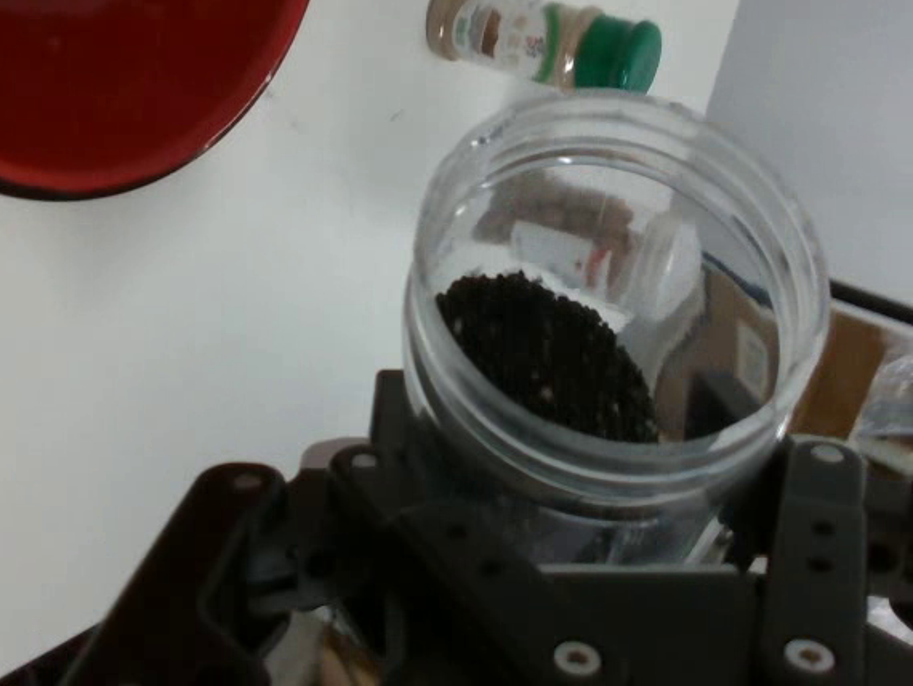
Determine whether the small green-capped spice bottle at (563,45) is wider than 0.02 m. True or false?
true
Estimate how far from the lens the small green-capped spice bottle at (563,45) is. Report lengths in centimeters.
roughly 41.0 cm
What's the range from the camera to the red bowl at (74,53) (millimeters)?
roughly 275 mm
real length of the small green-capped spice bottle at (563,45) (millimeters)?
roughly 105 mm
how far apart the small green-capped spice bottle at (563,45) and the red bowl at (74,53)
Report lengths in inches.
roughly 8.4 in
